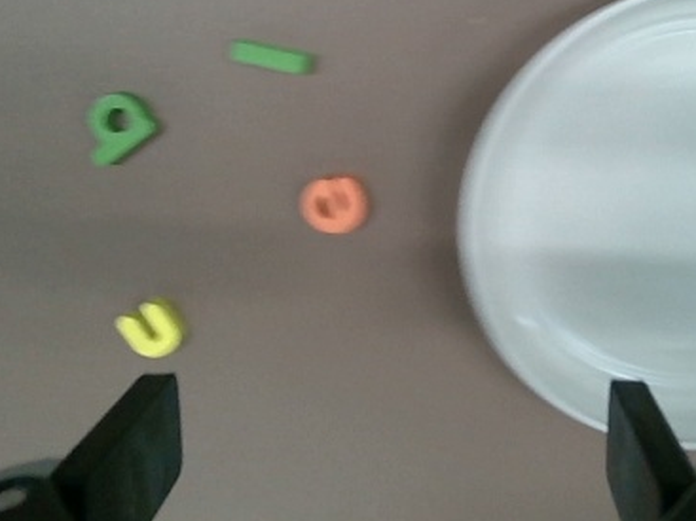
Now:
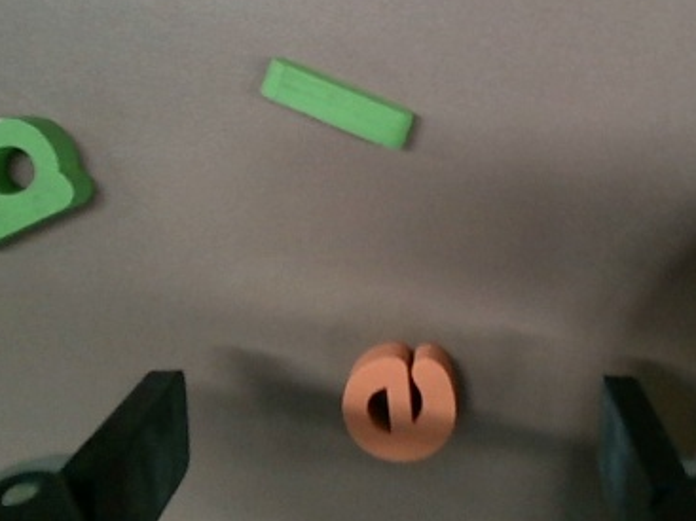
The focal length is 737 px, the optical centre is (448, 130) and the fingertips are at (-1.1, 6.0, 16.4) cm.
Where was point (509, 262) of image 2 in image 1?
[372, 122]
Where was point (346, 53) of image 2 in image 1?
[269, 30]
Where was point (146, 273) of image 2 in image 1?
[194, 163]
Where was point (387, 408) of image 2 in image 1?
[325, 206]
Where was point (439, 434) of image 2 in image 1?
[355, 215]
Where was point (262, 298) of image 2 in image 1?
[252, 165]
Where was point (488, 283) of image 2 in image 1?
[364, 134]
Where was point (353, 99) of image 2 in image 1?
[276, 53]
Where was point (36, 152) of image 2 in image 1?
[129, 109]
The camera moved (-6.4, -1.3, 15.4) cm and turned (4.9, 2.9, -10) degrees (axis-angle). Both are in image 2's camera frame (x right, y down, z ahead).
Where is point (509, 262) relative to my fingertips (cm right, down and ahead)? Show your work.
In image 1: (372, 122)
Lens distortion: small
Corrected for the turn = (372, 122) rotated by (-4.9, -2.9, 10) degrees = (331, 168)
Disparity in x = 331 - 509 = -178 px
Pixels from centre = 331 - 448 = -117 px
Depth = (focal length × move right - pixels from centre × move ahead) / disparity = (737 × (-6.4) - (-117) × 15.4) / (-178) = (-4716.8 - (-1801.8)) / (-178) = -2915 / (-178) = 16.4 cm
Right of the camera = (x - centre x) × depth / focal length = (509 - 448) × 16.4 / 737 = 1.4 cm
Down from the camera = (y - centre y) × depth / focal length = (262 - 130) × 16.4 / 737 = 2.9 cm
Offset = (right, down, depth) - fingertips = (1.4, 2.9, 16.4) - (-1.1, 6.0, 16.4) = (2.5, -3.1, 0.0) cm
Would closing now pinch that exact spot? no
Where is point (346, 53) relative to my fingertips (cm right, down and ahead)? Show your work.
In image 1: (269, 30)
Lens distortion: small
Corrected for the turn = (269, 30) rotated by (-4.9, -2.9, 10) degrees = (246, 60)
Disparity in x = 246 - 346 = -100 px
Pixels from centre = 246 - 448 = -202 px
Depth = (focal length × move right - pixels from centre × move ahead) / disparity = (737 × (-6.4) - (-202) × 15.4) / (-100) = (-4716.8 - (-3110.8)) / (-100) = -1606 / (-100) = 16.1 cm
Right of the camera = (x - centre x) × depth / focal length = (346 - 448) × 16.1 / 737 = -2.2 cm
Down from the camera = (y - centre y) × depth / focal length = (53 - 130) × 16.1 / 737 = -1.7 cm
Offset = (right, down, depth) - fingertips = (-2.2, -1.7, 16.1) - (-1.1, 6.0, 16.4) = (-1.1, -7.7, -0.3) cm
Would closing now pinch that exact spot? no
